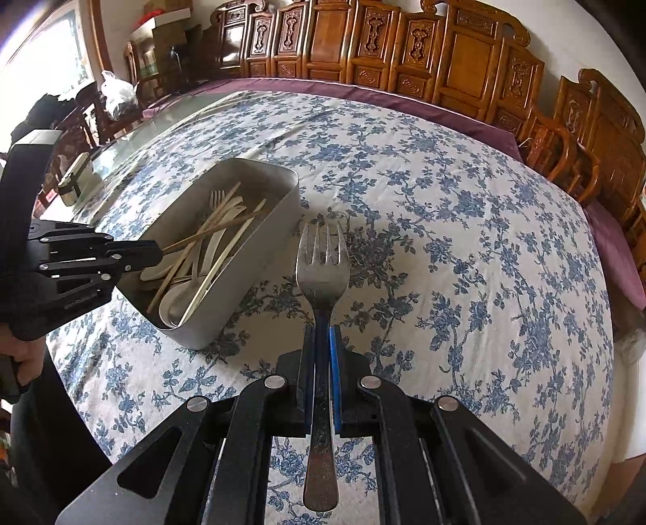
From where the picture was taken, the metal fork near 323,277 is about 0.123 meters away.
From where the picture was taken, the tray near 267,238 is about 0.230 meters away.
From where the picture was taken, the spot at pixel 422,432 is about 0.064 meters away.
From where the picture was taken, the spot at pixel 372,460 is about 0.153 meters away.
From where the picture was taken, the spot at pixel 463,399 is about 0.175 meters away.
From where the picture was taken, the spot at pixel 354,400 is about 0.074 meters away.
